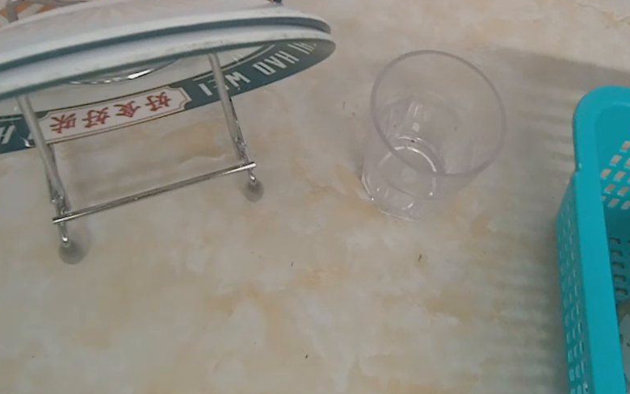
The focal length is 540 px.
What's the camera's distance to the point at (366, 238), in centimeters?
36.8 cm
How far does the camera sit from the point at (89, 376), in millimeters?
327 mm
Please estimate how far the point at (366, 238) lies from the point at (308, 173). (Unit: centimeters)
5.8 cm
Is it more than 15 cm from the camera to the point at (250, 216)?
Yes
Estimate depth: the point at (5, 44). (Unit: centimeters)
17.4 cm
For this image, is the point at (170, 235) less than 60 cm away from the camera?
Yes
